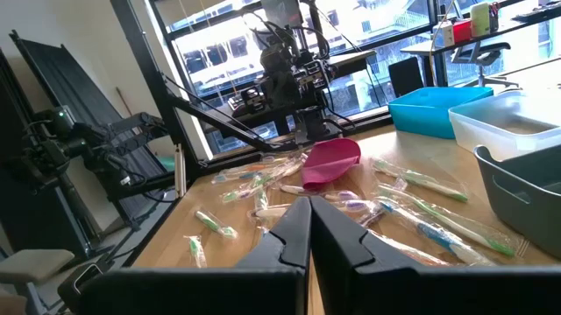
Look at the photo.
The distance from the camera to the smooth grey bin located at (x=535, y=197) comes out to 24.6 centimetres.
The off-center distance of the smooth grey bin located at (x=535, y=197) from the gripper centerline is 20.4 centimetres right.
